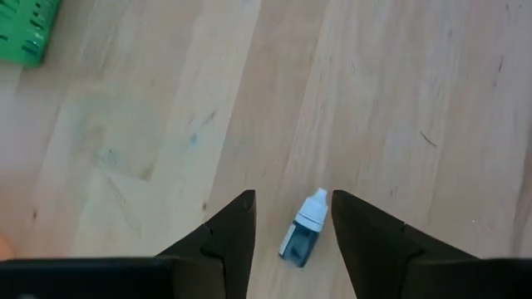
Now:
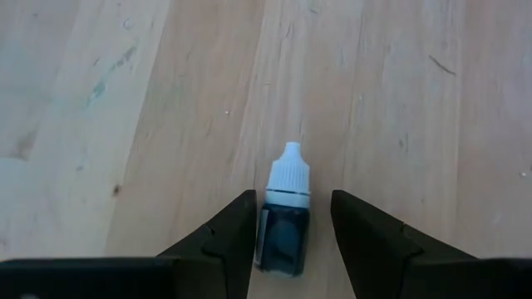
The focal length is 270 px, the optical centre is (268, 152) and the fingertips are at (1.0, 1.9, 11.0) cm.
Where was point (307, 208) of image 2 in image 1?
[319, 233]
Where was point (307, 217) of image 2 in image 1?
[317, 237]
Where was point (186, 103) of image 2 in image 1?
[249, 153]
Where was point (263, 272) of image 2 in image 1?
[282, 259]
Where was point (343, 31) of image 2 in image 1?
[360, 108]
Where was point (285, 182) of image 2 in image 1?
[310, 212]
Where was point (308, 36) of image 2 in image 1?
[335, 111]
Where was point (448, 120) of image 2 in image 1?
[427, 178]
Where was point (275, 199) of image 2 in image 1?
[301, 221]
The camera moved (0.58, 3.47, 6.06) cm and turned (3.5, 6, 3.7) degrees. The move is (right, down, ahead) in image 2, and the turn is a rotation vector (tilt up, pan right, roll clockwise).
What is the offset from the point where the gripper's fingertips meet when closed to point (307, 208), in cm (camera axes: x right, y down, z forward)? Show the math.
In image 1: (319, 233)
Lens distortion: small
Without the rotation = (319, 233) rotated by (-3.5, -6, -3.7) degrees = (297, 247)
Parallax in y = 247 - 208 = 39 px
Pixels from centre = 247 - 152 = 95 px
Depth = (focal length * move down - pixels from centre * move ahead) / parallax = (270 * 3.47 - 95 * 6.06) / 39 = (936.9 - 575.7) / 39 = 361.2 / 39 = 9.3 cm
Right of the camera = (x - centre x) * depth / focal length = (307 - 268) * 9.3 / 270 = 1.3 cm
Down from the camera = (y - centre y) * depth / focal length = (208 - 152) * 9.3 / 270 = 1.9 cm
Offset = (right, down, depth) - fingertips = (1.3, 1.9, 9.3) - (1.0, 1.9, 11.0) = (0.3, 0.0, -1.7) cm
Would the fingertips close on that exact spot? yes
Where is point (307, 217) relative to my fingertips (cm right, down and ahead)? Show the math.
In image 1: (317, 237)
Lens distortion: small
Without the rotation = (317, 237) rotated by (-3.5, -6, -3.7) degrees = (295, 252)
Parallax in y = 252 - 217 = 35 px
Pixels from centre = 252 - 152 = 100 px
Depth = (focal length * move down - pixels from centre * move ahead) / parallax = (270 * 3.47 - 100 * 6.06) / 35 = (936.9 - 606) / 35 = 330.9 / 35 = 9.5 cm
Right of the camera = (x - centre x) * depth / focal length = (307 - 268) * 9.5 / 270 = 1.4 cm
Down from the camera = (y - centre y) * depth / focal length = (217 - 152) * 9.5 / 270 = 2.3 cm
Offset = (right, down, depth) - fingertips = (1.4, 2.3, 9.5) - (1.0, 1.9, 11.0) = (0.4, 0.4, -1.5) cm
Would the fingertips close on that exact spot? yes
